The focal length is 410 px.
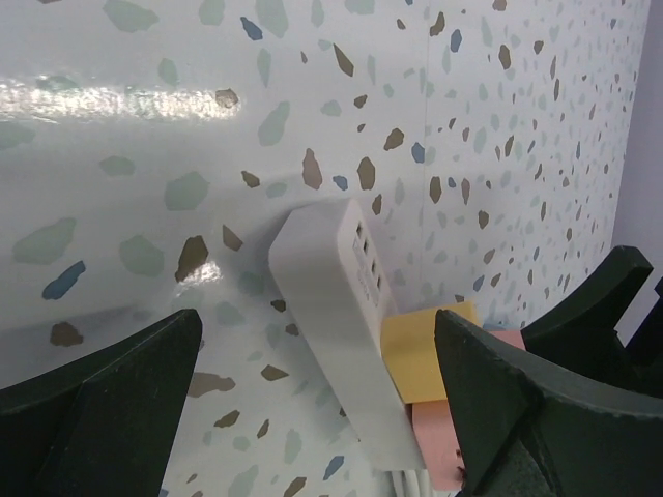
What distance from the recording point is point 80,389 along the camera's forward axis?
79 mm

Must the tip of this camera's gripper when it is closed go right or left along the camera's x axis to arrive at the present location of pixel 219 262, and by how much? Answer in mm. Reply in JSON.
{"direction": "left", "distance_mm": 45}

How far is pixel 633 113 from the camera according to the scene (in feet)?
1.961

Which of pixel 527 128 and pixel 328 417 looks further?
pixel 527 128

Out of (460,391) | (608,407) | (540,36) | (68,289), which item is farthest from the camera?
(540,36)

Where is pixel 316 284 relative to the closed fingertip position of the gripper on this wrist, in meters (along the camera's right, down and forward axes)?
(-0.001, -0.011, 0.015)

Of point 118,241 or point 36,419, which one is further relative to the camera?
point 118,241

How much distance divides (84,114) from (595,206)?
1.954ft

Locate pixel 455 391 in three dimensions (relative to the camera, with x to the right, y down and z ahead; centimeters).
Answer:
(3.6, 4.3, 12.3)

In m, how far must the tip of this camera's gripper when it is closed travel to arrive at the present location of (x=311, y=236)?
0.033

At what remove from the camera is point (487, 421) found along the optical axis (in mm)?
98

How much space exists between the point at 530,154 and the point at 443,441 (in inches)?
11.31

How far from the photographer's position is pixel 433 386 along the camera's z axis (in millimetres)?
186

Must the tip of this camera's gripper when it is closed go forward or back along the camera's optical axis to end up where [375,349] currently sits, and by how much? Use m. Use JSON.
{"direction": "forward", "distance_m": 0.031}

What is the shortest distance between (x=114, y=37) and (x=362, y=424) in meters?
0.207

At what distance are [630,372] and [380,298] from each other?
0.440ft

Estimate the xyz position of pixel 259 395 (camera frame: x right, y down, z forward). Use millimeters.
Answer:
(-41, 74, 208)

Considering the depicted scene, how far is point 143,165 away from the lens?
0.151 m

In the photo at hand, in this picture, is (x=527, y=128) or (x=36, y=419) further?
(x=527, y=128)

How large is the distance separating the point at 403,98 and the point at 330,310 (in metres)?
0.143

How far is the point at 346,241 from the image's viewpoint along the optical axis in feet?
0.526

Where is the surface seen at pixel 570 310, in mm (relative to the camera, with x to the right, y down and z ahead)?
(126, 32, 217)

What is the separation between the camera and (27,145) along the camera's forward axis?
12.6cm

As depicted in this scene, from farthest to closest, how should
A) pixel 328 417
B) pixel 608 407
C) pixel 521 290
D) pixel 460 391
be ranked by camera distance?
1. pixel 521 290
2. pixel 328 417
3. pixel 460 391
4. pixel 608 407

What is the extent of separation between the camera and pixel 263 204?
0.189 metres

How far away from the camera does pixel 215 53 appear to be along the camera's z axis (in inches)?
6.36

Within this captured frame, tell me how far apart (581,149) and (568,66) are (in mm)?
109
